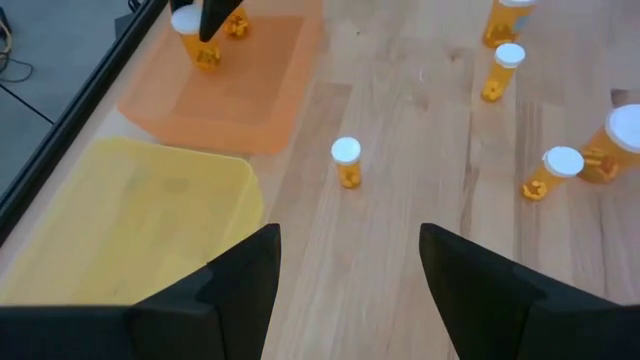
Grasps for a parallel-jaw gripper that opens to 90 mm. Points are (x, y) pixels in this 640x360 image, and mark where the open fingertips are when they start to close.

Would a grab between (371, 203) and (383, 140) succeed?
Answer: No

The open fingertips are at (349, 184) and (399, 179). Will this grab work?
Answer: No

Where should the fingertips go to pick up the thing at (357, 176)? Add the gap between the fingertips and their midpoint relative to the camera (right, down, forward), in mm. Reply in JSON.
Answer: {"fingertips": [[323, 169], [371, 163]], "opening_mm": 47, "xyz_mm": [24, -16, 318]}

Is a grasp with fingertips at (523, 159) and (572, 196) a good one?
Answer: Yes

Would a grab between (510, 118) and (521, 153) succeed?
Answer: No

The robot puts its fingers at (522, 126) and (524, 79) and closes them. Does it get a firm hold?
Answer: No

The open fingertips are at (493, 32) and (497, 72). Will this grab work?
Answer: No

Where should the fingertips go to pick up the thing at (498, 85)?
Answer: [[477, 68], [522, 82]]

